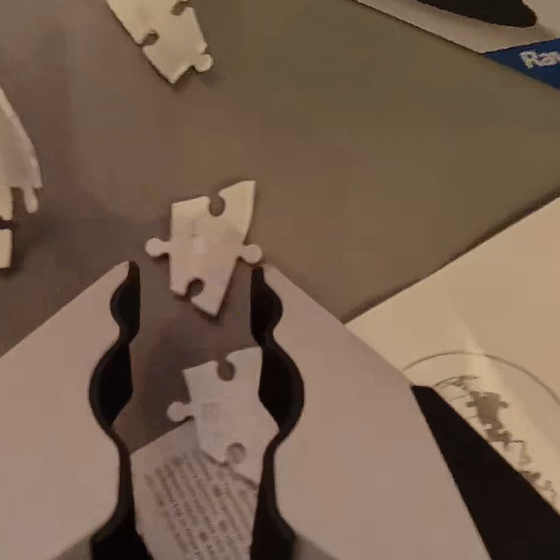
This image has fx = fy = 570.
Farther one, the spot at column 289, row 32 or the spot at column 92, row 313?
spot at column 289, row 32
Depth estimate for the spot at column 114, row 339, please. Measure in m.
0.099
Of the spot at column 202, row 548 and the spot at column 39, row 165, is the latter farther from the camera? Answer yes or no.
Yes
Estimate the real-world distance between the spot at column 39, row 165 and the spot at column 114, row 339. Measure in m.
0.111
Measure how far the spot at column 202, row 548 and the spot at column 289, row 32 are from each other. Measure in m.
0.155
